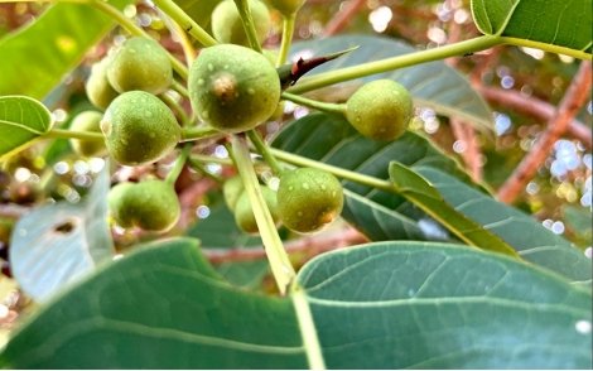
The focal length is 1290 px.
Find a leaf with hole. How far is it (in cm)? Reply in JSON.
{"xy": [62, 242], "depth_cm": 29.3}
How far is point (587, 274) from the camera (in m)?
0.25
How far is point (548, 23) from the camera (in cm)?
22.9
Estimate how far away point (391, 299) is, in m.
0.19
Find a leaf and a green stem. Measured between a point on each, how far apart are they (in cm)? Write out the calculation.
Leaf: at (415, 77), depth ≈ 31.9 cm
Green stem: at (394, 63), depth ≈ 23.7 cm
Gap across the image ≈ 1.2 cm
Depth gap = 31.9 - 23.7 = 8.2 cm
Total distance = √(gap across the image² + depth gap²) = √(1.2² + 8.2²) = 8.3 cm
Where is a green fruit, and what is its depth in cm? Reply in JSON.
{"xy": [234, 87], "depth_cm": 21.4}
